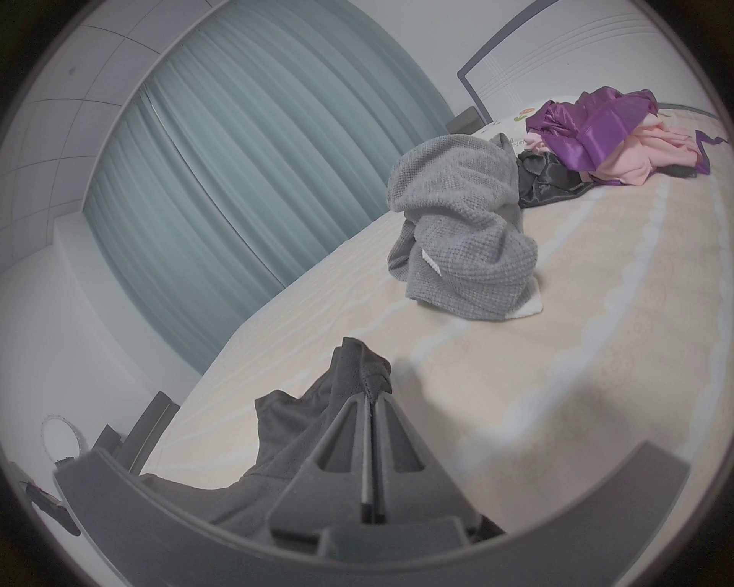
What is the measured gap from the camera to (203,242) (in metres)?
1.221

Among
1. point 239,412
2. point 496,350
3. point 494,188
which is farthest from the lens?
point 239,412

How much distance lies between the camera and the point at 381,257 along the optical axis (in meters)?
0.382

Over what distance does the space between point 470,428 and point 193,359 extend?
2.623 metres

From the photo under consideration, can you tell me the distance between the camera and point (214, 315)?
1.481m

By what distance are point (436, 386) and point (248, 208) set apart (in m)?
1.503

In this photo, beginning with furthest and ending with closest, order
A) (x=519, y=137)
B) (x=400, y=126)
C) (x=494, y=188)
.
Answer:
1. (x=400, y=126)
2. (x=519, y=137)
3. (x=494, y=188)

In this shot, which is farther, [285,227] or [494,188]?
[285,227]

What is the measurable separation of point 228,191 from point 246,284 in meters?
0.701

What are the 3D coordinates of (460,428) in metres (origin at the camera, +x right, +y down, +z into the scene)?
(0.047, 0.067, 0.082)

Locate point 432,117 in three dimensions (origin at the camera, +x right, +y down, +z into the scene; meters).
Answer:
(0.460, -1.221, 1.044)

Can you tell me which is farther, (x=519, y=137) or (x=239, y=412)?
(x=519, y=137)

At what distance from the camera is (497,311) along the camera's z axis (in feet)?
0.351

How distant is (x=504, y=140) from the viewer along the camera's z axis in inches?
8.45

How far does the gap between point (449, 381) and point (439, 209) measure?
4.79 inches

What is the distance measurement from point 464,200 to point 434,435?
0.147m

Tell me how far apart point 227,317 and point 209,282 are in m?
0.341

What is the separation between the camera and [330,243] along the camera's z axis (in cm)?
131.6

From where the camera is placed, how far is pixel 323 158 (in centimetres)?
108.7

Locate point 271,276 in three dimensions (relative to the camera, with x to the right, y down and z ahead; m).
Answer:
(-0.708, -0.131, 1.380)

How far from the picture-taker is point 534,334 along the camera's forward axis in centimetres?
9.2

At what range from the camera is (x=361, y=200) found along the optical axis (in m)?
1.215

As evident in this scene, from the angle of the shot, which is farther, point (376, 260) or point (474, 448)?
point (376, 260)
